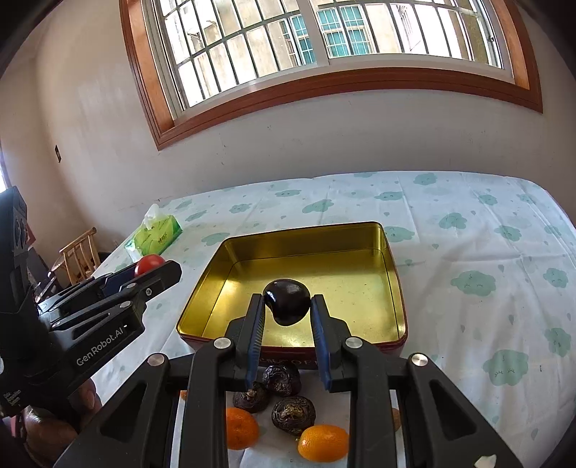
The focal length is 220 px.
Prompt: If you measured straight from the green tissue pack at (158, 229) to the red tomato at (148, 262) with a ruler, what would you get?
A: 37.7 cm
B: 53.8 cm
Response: A: 37.7 cm

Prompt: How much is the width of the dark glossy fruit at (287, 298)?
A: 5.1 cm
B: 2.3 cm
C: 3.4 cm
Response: B: 2.3 cm

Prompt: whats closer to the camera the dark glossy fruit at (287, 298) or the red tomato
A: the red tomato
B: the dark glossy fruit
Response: B: the dark glossy fruit

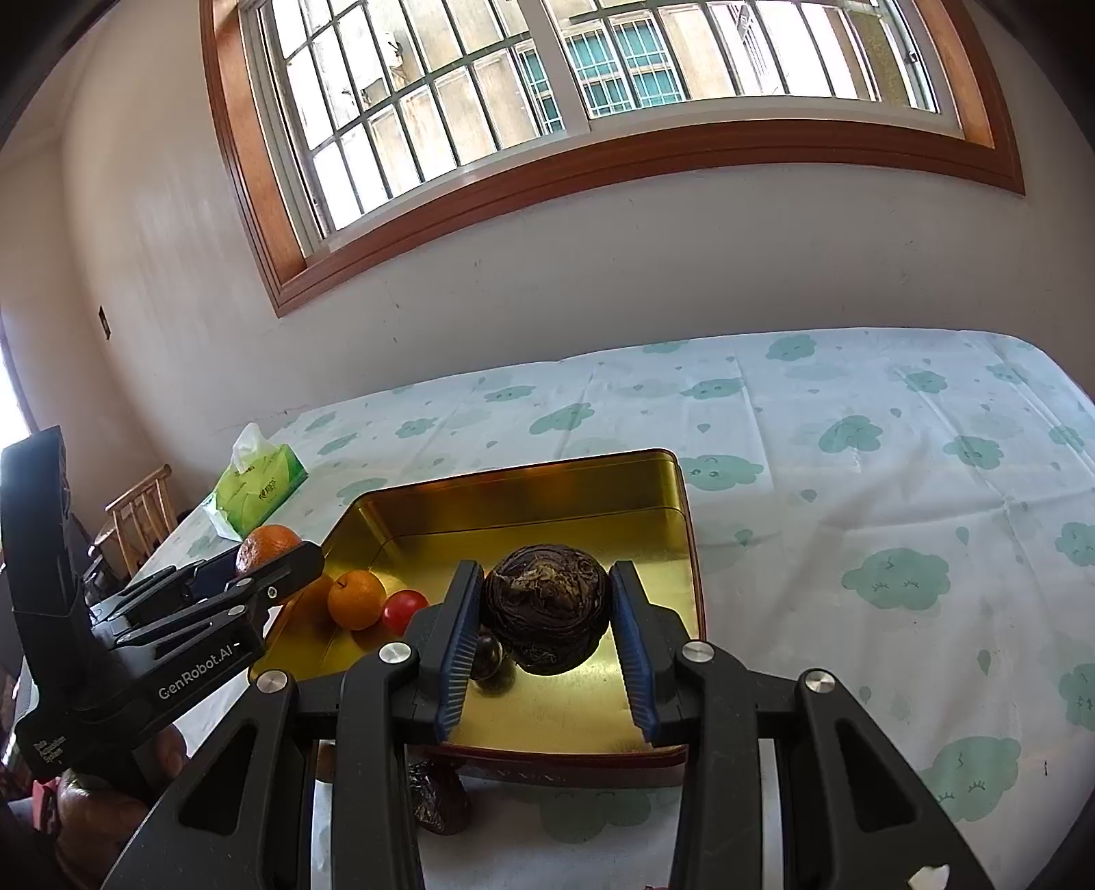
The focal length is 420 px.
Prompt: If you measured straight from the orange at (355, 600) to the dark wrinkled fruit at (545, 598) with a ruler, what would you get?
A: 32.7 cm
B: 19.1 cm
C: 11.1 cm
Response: B: 19.1 cm

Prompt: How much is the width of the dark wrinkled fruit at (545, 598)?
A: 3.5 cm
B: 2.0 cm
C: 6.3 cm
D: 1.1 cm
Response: A: 3.5 cm

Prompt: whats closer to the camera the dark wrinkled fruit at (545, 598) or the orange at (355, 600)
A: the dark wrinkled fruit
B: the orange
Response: A: the dark wrinkled fruit

